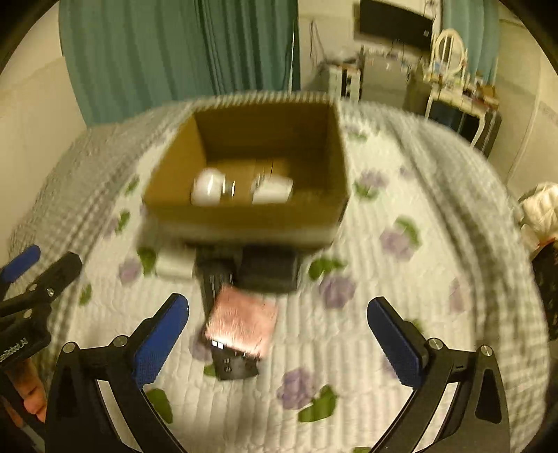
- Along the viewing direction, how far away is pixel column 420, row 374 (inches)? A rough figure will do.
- Approximately 2in.
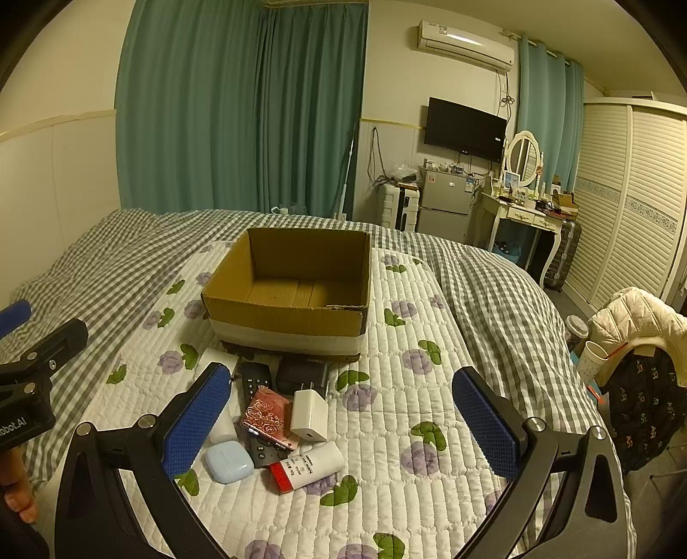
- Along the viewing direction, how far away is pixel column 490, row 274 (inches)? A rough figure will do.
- Approximately 20in.
